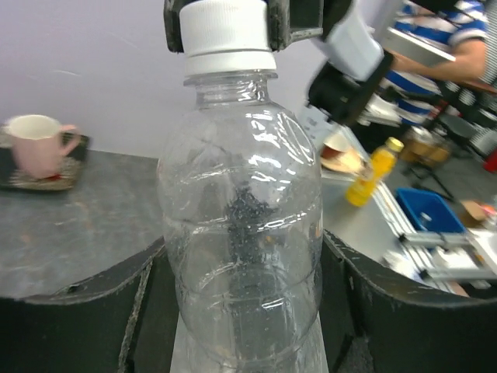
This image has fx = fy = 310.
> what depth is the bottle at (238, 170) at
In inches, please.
3.5 inches
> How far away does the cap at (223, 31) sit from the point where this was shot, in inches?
3.5 inches
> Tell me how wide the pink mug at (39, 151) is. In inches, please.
5.3 inches
